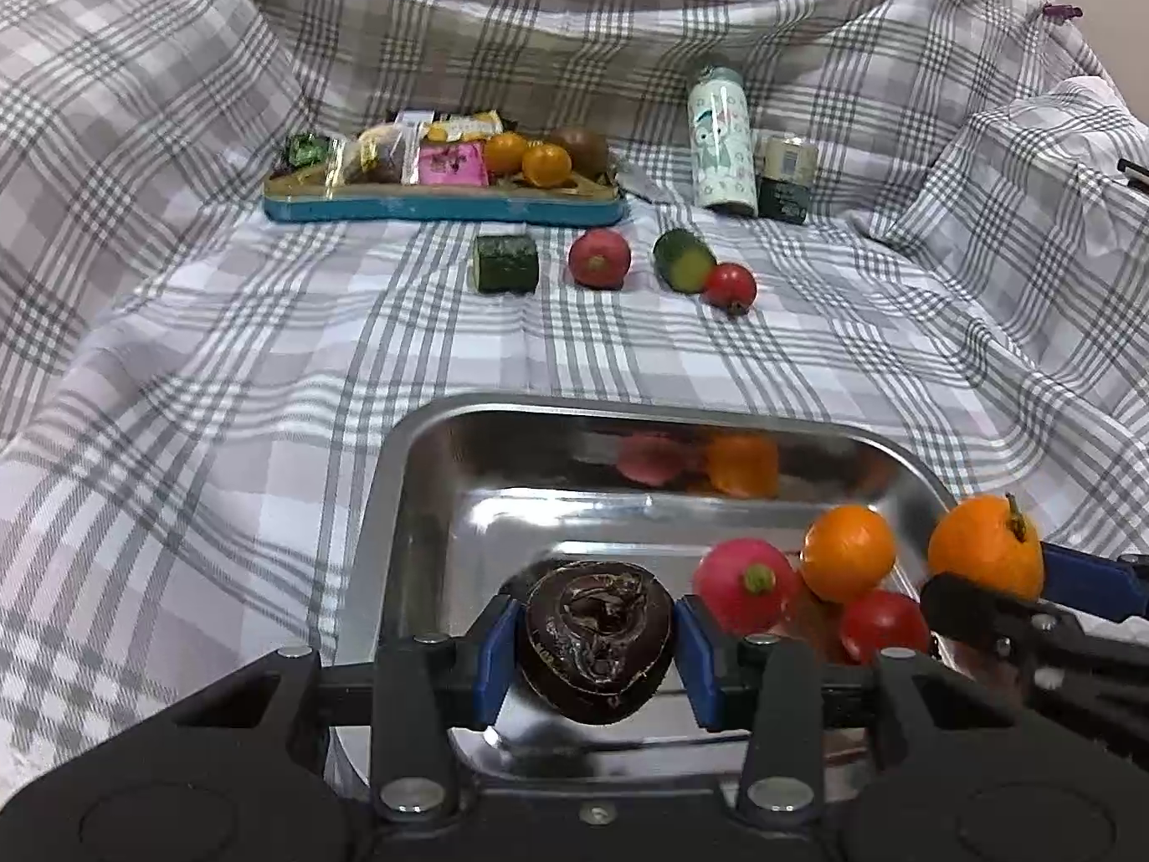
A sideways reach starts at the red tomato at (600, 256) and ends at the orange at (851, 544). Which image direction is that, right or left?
right

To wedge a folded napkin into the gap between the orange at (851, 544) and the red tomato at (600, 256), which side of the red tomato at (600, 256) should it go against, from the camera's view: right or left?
right

